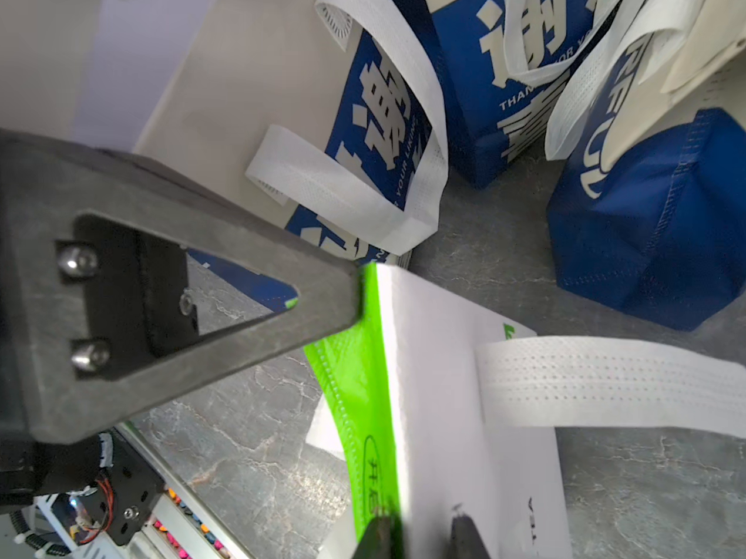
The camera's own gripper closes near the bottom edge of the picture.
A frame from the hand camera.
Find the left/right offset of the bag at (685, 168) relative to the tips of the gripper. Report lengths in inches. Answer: right 5.7 in
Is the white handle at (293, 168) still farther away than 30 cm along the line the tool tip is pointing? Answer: no
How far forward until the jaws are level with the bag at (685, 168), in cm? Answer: about 16.3 cm
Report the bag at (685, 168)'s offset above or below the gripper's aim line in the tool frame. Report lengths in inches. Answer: up 2.4 in
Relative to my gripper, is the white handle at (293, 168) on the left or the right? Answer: left
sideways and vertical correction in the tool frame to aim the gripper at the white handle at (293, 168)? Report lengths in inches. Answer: left 2.4 in, up 2.5 in
